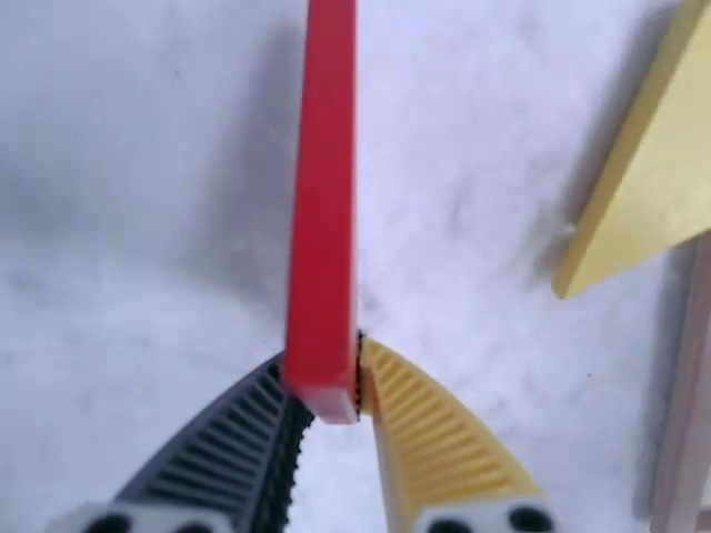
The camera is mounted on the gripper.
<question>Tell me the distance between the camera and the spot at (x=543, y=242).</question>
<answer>Roughly 12.7 cm from the viewpoint.</answer>
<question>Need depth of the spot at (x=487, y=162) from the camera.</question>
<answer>Depth: 11.7 cm.</answer>
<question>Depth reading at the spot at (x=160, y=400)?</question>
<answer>15.5 cm from the camera.</answer>
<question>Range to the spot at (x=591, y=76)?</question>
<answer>About 10.8 cm.</answer>
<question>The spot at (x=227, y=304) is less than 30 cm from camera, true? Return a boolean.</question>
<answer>true</answer>
